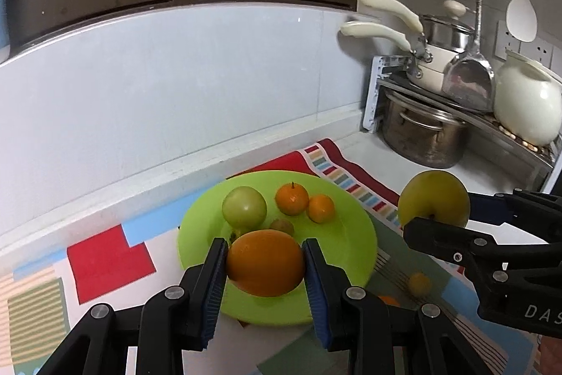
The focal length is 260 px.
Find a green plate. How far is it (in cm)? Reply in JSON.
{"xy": [345, 251], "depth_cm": 26.3}
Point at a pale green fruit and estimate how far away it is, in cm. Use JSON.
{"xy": [245, 206], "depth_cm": 27.6}
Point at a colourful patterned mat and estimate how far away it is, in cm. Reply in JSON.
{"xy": [109, 266], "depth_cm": 24.7}
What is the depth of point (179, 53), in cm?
25.5
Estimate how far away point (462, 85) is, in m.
0.31
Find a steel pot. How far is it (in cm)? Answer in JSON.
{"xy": [422, 137], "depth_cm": 39.0}
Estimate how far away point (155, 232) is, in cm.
29.2
